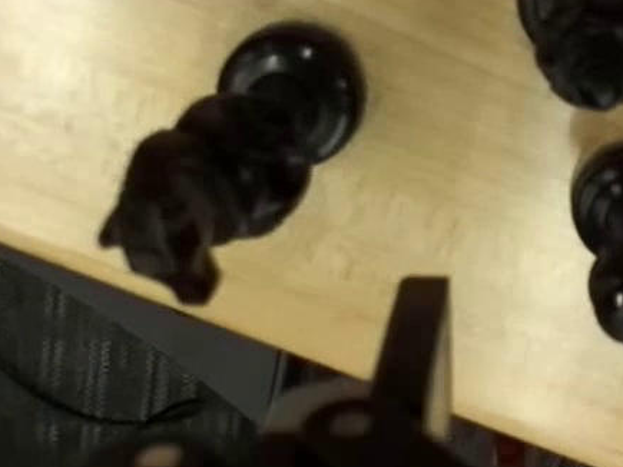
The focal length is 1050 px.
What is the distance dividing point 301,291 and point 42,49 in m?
0.077

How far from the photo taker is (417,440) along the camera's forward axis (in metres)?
0.113

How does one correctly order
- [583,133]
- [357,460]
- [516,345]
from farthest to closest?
[516,345], [583,133], [357,460]

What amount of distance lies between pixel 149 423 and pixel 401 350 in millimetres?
1430

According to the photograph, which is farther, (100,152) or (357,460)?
(100,152)

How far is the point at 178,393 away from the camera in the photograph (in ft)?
4.893

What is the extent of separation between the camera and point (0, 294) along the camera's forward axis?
1.493 m

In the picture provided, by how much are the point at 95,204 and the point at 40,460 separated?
1.412m

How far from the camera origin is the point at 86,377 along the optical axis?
1.517 metres

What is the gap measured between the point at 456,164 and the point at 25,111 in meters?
0.096

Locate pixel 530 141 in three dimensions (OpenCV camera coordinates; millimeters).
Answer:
(48, -20, 226)

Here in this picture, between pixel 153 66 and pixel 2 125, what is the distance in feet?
0.127

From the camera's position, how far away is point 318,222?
0.246m

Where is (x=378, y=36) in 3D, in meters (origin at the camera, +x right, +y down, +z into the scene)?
(0.014, -0.042, 0.225)

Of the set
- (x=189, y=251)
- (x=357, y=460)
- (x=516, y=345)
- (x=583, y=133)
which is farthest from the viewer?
(x=516, y=345)

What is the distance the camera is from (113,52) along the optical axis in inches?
9.50

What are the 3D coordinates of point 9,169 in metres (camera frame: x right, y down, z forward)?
(-0.066, -0.015, 0.260)

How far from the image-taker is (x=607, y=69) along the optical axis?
0.154m

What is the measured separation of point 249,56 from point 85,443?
141.2 centimetres

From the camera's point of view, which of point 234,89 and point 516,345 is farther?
point 516,345

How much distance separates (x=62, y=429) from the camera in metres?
1.565

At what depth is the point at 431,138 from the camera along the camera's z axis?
0.231 m
